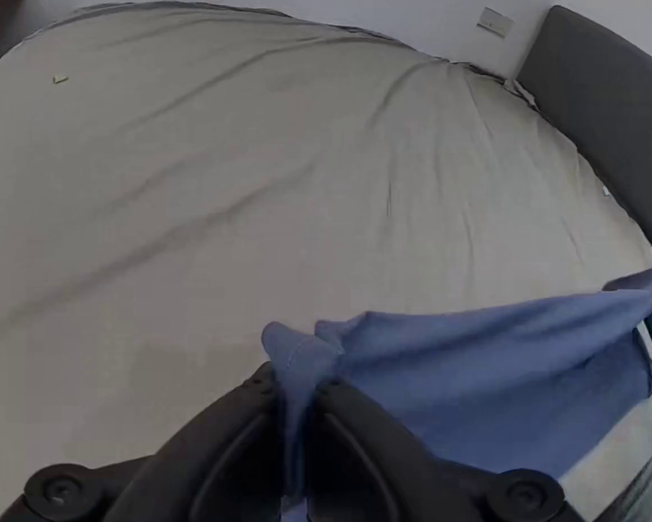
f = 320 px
Prompt: So which is further, pixel (326, 133) or pixel (368, 449)? Reply in plain English.
Response: Pixel (326, 133) is the farther one.

Prompt: How far back is pixel (388, 188) relative to pixel (323, 273), as seen by the camera? (in cm) Reply in plain English.
Response: It's 11.2 cm deeper.

Prompt: How far does pixel (368, 449) sit from pixel (223, 325)? (in cm) Reply in plain English.
Response: 21.7 cm or so.

Prompt: Estimate depth: pixel (167, 103). (in cm) Reply in plain English.
Response: Roughly 42.7 cm.

